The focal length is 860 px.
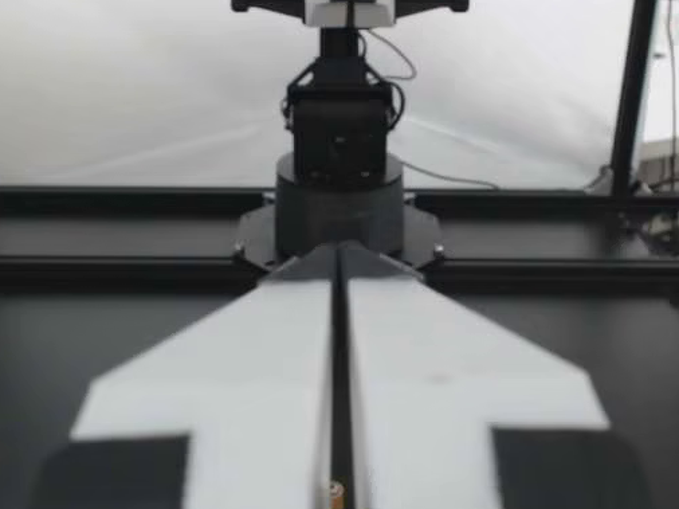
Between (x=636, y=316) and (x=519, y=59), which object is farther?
(x=519, y=59)

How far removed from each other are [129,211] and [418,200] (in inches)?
12.59

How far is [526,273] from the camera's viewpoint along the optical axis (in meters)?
0.802

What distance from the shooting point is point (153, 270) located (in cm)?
81.0

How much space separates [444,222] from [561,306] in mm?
196

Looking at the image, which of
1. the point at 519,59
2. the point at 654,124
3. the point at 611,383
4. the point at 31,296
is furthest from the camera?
the point at 654,124

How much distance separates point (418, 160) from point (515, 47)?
0.169 meters

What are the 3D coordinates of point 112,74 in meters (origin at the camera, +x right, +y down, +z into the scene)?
(-0.252, -0.200, 0.946)

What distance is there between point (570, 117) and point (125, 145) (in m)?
0.510

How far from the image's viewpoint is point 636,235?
0.885 m

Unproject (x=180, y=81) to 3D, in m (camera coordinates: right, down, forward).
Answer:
(-0.177, -0.193, 0.950)

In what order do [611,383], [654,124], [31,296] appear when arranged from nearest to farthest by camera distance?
[611,383], [31,296], [654,124]

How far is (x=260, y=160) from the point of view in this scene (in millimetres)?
996

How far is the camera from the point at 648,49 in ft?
2.966

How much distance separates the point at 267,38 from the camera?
929mm

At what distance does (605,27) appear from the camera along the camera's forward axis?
917 millimetres

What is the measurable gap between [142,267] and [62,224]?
16.9 centimetres

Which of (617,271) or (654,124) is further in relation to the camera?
(654,124)

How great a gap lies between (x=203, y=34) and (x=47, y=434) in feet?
1.591

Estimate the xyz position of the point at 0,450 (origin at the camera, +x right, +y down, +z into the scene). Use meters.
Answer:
(-0.234, 0.136, 0.599)

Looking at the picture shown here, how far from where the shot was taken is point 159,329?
735 mm

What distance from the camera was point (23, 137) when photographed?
3.212 feet

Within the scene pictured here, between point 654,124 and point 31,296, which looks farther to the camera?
point 654,124
